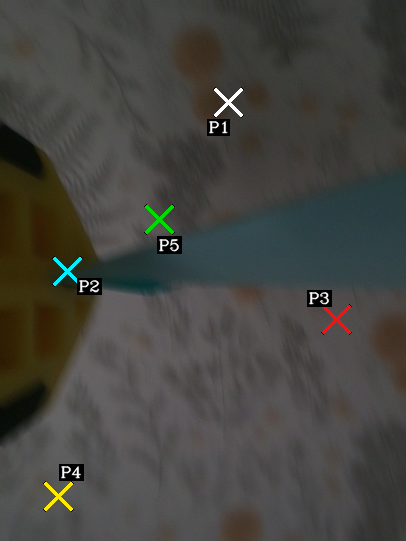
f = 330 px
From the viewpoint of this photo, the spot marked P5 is 0.267 metres away.
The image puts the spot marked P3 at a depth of 0.286 metres.
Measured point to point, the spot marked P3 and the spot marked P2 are 0.263 metres apart.
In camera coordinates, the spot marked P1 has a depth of 0.264 metres.
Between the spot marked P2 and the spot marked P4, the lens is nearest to the spot marked P2.
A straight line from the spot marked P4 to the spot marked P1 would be 0.359 metres long.
